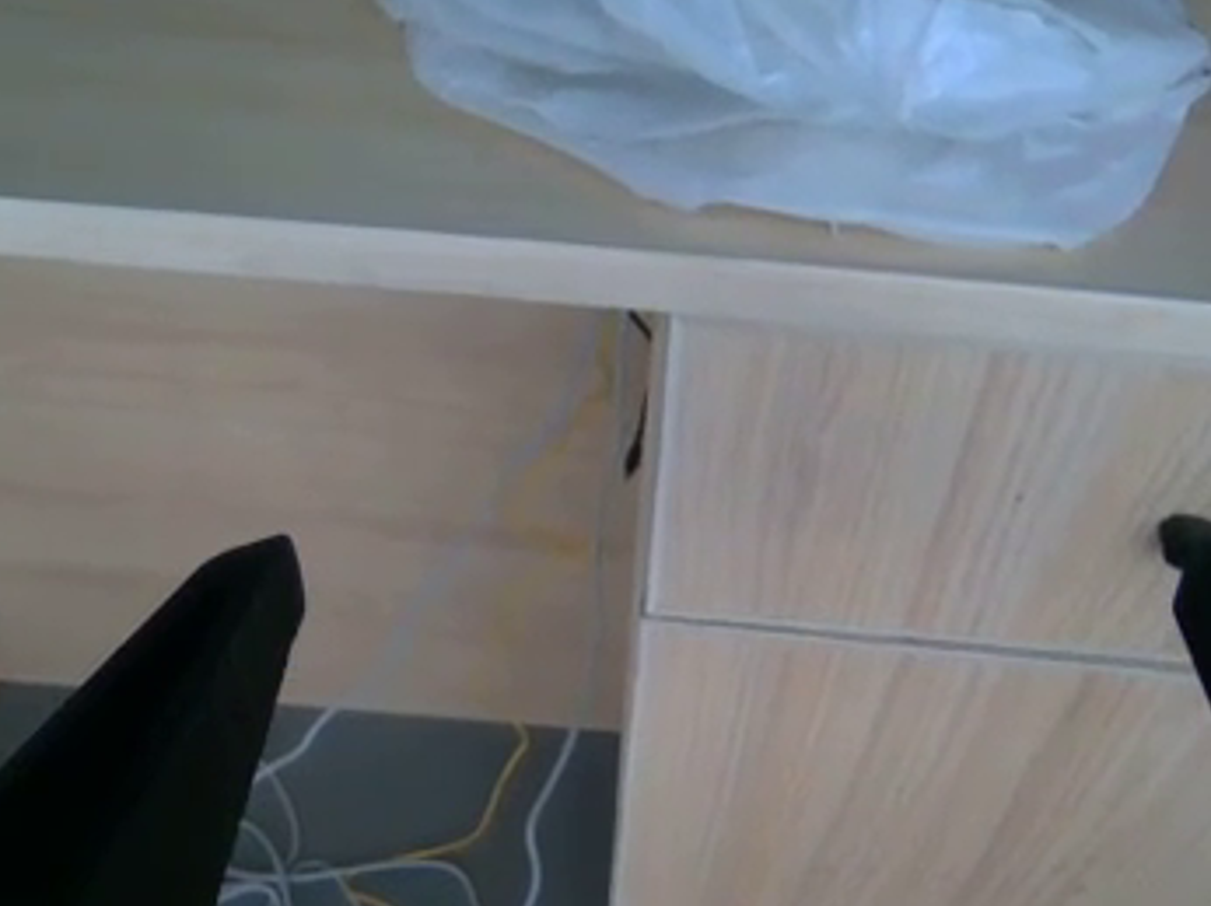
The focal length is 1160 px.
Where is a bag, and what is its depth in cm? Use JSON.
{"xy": [950, 106], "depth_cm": 25.2}
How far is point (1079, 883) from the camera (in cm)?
51.5
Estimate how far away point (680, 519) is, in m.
0.359
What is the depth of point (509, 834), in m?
1.158
